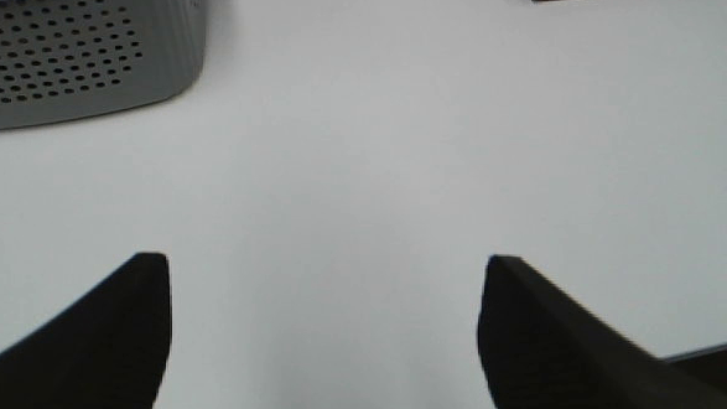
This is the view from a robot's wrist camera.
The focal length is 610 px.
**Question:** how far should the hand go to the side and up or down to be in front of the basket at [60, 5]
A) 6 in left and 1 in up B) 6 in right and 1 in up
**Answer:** A

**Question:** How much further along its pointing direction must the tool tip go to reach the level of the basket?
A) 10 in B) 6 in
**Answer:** A

